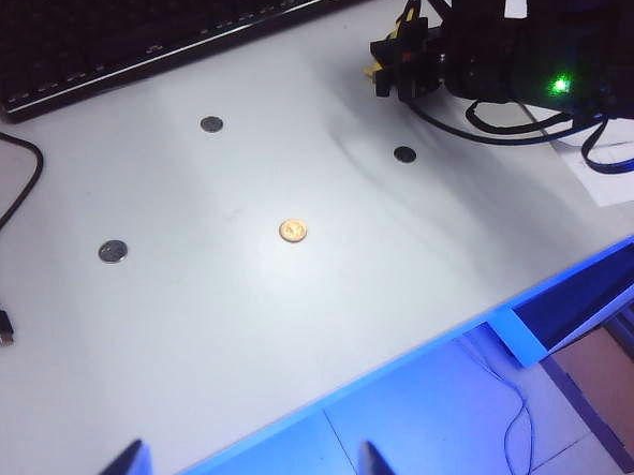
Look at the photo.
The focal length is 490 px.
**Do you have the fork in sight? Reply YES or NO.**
NO.

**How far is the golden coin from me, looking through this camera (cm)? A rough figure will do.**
I'd estimate 36 cm.

